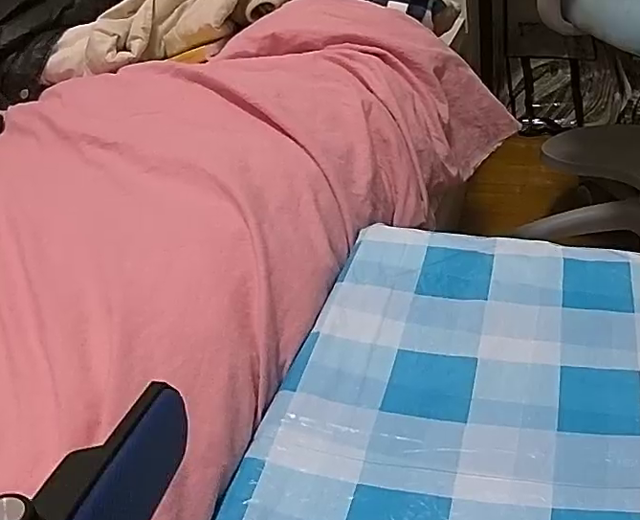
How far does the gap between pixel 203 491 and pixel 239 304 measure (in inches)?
5.42

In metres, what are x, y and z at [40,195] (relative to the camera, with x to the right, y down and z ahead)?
(-0.299, -0.062, 0.573)

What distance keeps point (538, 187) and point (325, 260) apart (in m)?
0.977

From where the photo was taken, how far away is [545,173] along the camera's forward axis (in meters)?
1.334

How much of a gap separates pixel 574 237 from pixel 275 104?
26.31 inches

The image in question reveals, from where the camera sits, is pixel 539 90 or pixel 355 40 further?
pixel 539 90

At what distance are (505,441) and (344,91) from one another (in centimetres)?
43.3

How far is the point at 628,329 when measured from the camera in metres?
0.380

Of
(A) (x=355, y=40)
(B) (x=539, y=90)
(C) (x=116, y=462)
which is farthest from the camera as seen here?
(B) (x=539, y=90)

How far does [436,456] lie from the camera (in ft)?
1.103

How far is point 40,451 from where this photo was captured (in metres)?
0.307

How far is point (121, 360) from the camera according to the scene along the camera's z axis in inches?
13.85

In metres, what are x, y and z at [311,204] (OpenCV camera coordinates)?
(-0.008, -0.047, 0.505)

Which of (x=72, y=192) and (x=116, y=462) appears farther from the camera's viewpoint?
(x=72, y=192)

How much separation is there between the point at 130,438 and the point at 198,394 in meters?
0.267

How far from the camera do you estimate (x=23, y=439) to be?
0.319 m

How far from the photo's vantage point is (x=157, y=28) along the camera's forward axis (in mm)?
843

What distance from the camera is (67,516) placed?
0.246 ft

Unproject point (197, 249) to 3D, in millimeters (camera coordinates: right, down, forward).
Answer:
(-94, -7, 446)

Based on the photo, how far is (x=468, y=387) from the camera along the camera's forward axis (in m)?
0.372

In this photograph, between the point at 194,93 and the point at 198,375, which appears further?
the point at 194,93

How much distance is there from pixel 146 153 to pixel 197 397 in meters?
0.310

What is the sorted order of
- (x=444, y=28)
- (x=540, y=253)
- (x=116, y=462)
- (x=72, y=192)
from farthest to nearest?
(x=444, y=28)
(x=72, y=192)
(x=540, y=253)
(x=116, y=462)
